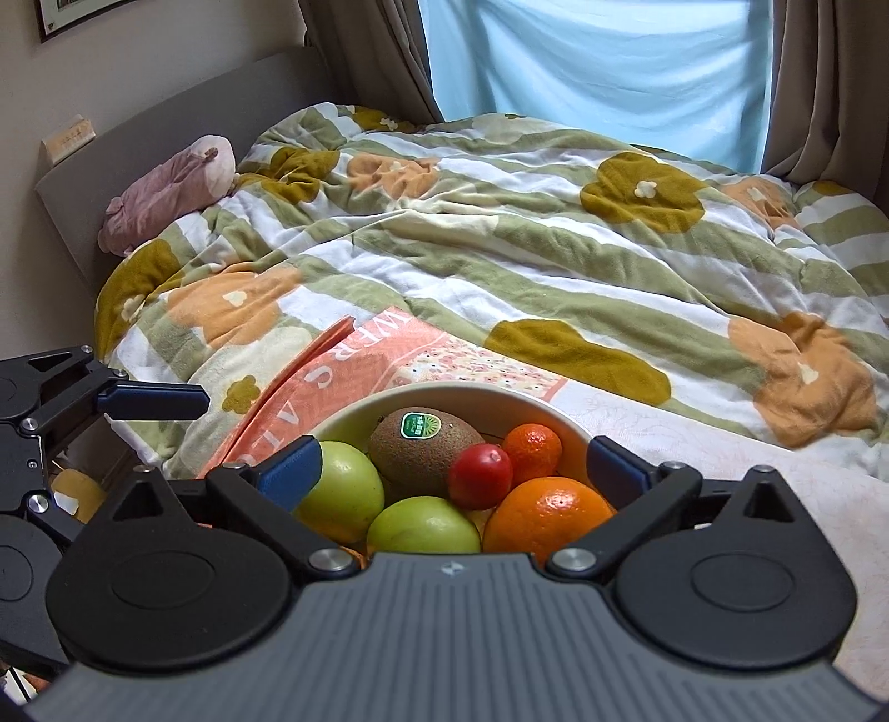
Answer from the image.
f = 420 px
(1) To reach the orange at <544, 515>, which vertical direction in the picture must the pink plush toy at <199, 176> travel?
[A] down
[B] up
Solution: [A] down
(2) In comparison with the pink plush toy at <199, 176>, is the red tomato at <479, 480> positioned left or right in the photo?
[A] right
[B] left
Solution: [A] right
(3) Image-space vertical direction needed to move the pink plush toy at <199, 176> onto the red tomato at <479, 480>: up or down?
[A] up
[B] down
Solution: [B] down
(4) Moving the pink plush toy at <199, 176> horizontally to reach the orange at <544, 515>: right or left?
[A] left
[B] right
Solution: [B] right
